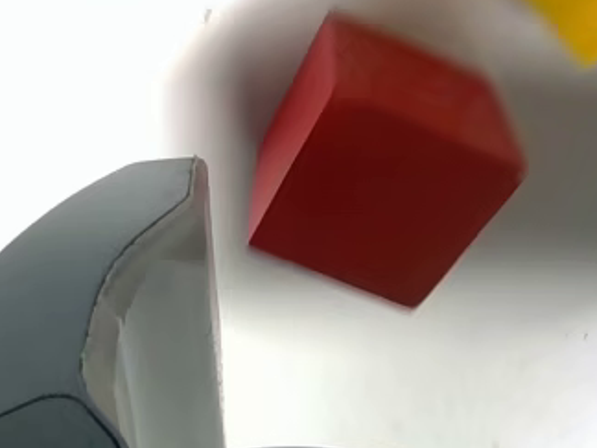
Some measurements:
Looking at this photo, would you say the point at (46, 318) is nearer to the camera than the point at (358, 106)? True or false?
=> true
Is it the point at (6, 172) or the point at (354, 244) that's farther from the camera?
=> Out of the point at (6, 172) and the point at (354, 244), the one further from the camera is the point at (6, 172).
How much distance lies between the red cube at (389, 165) and the point at (6, 172), point to point? No need to be exact.
=> The distance separating the red cube at (389, 165) and the point at (6, 172) is roughly 11 cm.
Depth-wise, the red cube at (389, 165) or the point at (562, 301): which comes first?
=> Between the red cube at (389, 165) and the point at (562, 301), the one closer to the camera is the red cube at (389, 165).
From the camera, how far is the point at (426, 43)? No need to be exact.
=> The camera is separated from the point at (426, 43) by 16 cm.
32 cm — is the point at (432, 428) closer than that to the camera? True or false?
=> true
